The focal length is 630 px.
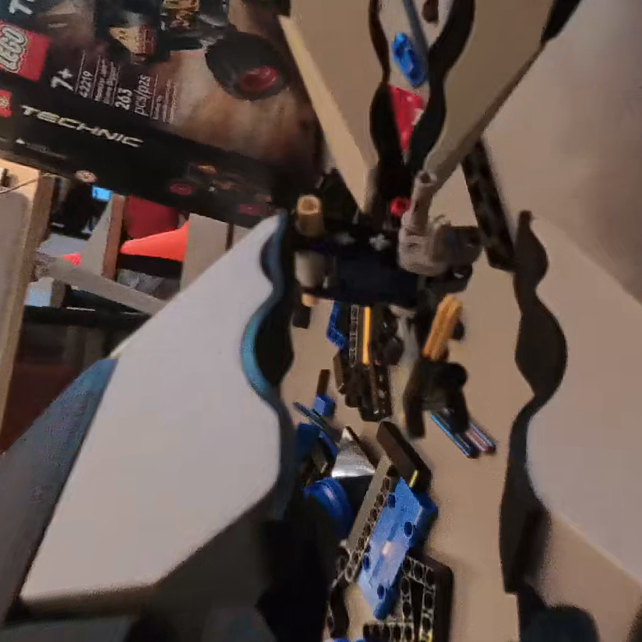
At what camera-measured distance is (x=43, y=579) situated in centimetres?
7.0

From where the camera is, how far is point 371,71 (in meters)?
0.15

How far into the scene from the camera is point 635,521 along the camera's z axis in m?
0.07

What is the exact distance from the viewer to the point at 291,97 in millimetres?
405

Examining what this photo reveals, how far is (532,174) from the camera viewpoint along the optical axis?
8.70 inches

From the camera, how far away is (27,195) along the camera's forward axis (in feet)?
1.46

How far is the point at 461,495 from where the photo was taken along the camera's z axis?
23.6 cm

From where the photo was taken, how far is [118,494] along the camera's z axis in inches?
3.02
